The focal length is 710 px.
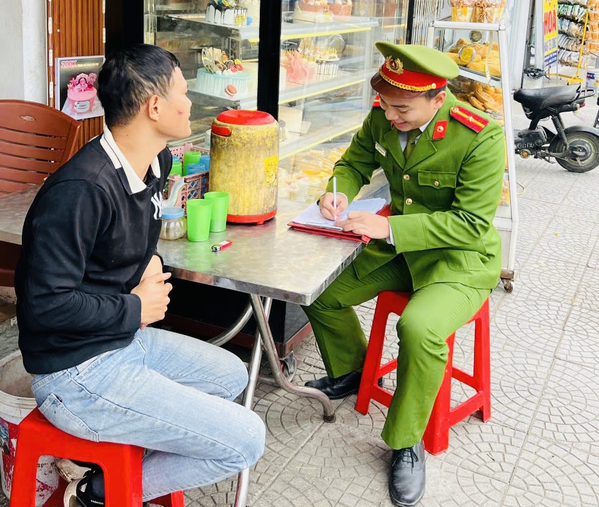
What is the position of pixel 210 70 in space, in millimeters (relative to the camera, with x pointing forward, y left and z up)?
(3496, 436, 900)

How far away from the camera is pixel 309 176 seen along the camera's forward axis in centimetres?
416

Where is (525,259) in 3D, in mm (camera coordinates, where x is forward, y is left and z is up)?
(5086, -1618, -45)

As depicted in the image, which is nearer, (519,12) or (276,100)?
(276,100)

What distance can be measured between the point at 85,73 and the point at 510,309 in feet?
9.04

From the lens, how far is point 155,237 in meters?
2.10

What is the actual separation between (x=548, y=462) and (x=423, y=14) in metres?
3.50

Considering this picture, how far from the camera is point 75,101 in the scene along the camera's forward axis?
3596 mm

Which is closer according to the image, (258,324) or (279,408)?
(258,324)

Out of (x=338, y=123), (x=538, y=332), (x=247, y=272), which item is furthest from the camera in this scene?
(x=338, y=123)

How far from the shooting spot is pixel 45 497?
232cm

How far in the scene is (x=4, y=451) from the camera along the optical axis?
2383 millimetres

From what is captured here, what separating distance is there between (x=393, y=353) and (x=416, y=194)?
105 centimetres

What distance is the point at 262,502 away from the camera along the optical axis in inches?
101

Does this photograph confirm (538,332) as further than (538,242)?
No

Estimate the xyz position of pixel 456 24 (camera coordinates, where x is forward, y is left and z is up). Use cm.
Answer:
(423, -94, 136)

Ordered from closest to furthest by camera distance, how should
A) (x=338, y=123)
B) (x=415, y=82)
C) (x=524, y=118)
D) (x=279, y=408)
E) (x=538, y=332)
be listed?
(x=415, y=82) < (x=279, y=408) < (x=538, y=332) < (x=338, y=123) < (x=524, y=118)

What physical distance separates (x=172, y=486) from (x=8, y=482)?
81 cm

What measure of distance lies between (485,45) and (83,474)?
3.54 metres

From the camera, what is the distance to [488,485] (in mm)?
2719

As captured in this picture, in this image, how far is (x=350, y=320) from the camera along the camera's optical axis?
10.3 ft

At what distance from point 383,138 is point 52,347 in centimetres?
170

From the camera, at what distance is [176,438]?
1867 millimetres
